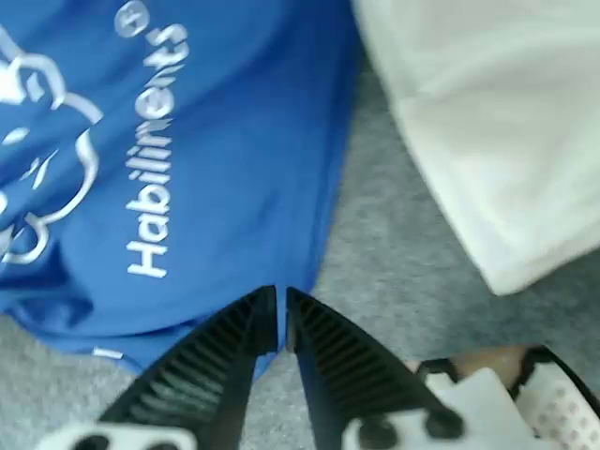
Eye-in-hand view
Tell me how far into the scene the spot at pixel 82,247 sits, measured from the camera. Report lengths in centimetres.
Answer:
21.8
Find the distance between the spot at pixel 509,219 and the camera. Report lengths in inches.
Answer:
7.9
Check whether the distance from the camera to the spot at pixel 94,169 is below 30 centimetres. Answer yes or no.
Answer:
Yes
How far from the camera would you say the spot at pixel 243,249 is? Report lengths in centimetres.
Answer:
21.0
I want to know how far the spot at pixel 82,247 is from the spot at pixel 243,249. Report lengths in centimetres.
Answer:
8.3
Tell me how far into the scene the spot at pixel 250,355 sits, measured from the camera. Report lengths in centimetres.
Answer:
11.4
